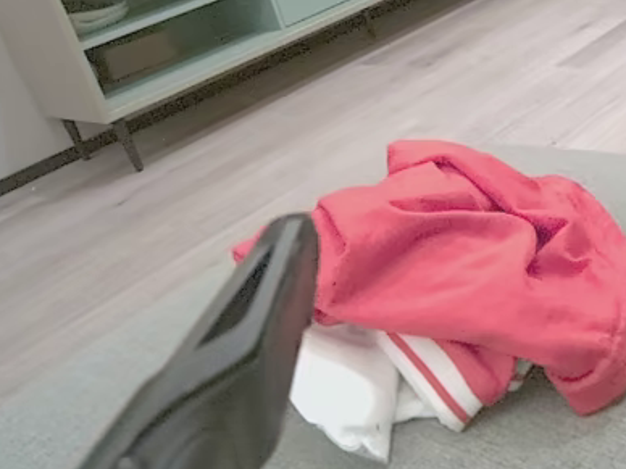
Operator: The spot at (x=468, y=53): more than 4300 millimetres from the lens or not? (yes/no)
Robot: no
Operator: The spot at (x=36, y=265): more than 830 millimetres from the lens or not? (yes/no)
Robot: yes
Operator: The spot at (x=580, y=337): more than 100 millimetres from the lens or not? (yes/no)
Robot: yes
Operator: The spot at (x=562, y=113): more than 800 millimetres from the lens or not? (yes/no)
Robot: yes
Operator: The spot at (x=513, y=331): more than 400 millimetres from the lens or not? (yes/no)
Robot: no
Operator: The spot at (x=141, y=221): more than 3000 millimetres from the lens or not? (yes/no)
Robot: no
